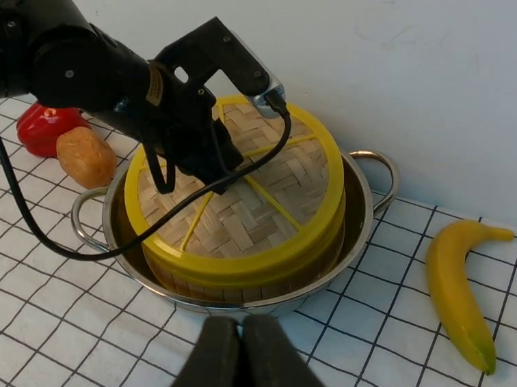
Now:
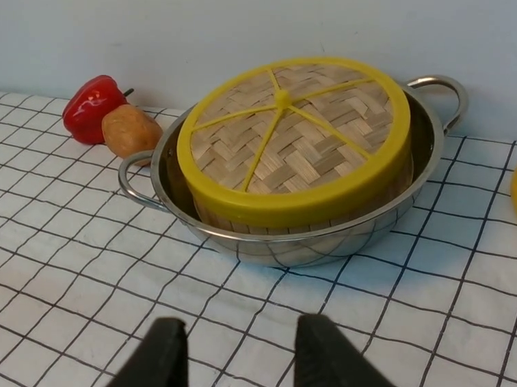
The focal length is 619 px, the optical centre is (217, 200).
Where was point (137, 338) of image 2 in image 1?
[80, 375]
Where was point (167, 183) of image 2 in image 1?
[116, 224]
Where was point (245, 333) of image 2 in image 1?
hidden
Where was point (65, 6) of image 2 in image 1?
hidden
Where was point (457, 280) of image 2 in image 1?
[370, 343]
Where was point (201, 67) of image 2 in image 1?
hidden
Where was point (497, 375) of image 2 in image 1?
out of view
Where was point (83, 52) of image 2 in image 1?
hidden
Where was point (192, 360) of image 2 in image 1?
out of view
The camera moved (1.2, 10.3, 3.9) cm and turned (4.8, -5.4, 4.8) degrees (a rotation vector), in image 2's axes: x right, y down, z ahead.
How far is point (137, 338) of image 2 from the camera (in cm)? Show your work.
Match in image 1: (80, 375)
Lens distortion: small
With the camera's turn undone = (80, 375) rotated by (-4.8, 5.4, -4.8) degrees = (154, 438)
Disparity in y = 438 − 338 = 100 px
Pixels from centre = 438 − 200 = 238 px
Depth = (focal length × move down − pixels from centre × move ahead) ÷ disparity = (619 × 10.3 − 238 × 3.9) ÷ 100 = (6375.7 − 928.2) ÷ 100 = 5447.5 ÷ 100 = 54.5 cm
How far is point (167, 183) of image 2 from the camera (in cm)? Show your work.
Match in image 1: (116, 224)
Lens distortion: small
With the camera's turn undone = (116, 224) rotated by (-4.8, 5.4, -4.8) degrees = (179, 282)
Disparity in y = 282 − 183 = 99 px
Pixels from centre = 282 − 200 = 82 px
Depth = (focal length × move down − pixels from centre × move ahead) ÷ disparity = (619 × 10.3 − 82 × 3.9) ÷ 99 = (6375.7 − 319.8) ÷ 99 = 6055.9 ÷ 99 = 61.2 cm
